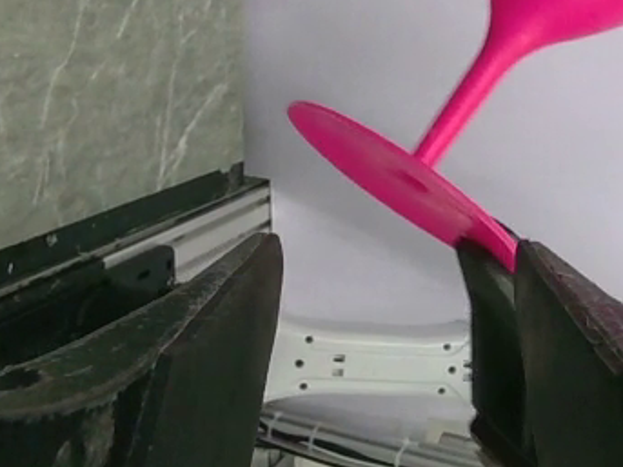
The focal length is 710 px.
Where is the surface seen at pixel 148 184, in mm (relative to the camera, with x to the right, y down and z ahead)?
(-142, -44, 648)

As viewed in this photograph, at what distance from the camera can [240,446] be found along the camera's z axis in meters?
0.117

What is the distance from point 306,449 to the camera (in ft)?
2.853

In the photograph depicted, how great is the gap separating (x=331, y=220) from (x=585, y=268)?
28.3 cm

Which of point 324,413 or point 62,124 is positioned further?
point 324,413

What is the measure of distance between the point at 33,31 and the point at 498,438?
1.394ft

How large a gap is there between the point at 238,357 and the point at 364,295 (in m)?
0.717

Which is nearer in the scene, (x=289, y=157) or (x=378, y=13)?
(x=378, y=13)

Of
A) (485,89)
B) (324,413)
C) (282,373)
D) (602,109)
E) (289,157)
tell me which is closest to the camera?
(485,89)

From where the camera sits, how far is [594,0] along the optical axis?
179mm

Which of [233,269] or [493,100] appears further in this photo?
[493,100]

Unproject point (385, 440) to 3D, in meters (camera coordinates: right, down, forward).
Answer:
(0.089, 0.239, 0.846)

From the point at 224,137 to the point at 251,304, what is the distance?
2.117 ft

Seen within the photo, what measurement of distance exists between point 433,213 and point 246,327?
95mm

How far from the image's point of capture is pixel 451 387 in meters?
0.552

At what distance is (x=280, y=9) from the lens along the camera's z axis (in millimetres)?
766

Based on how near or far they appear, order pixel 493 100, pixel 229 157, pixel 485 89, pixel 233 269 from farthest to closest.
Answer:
pixel 229 157 > pixel 493 100 > pixel 485 89 > pixel 233 269

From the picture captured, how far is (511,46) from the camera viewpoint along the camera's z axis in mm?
187

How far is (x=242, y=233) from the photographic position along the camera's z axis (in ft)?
2.623

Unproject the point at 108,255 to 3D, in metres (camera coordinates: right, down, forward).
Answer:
(-0.166, 0.016, 0.619)

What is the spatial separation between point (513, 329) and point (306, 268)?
646mm

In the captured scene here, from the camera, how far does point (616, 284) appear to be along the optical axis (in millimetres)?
698

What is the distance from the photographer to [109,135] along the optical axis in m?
0.593
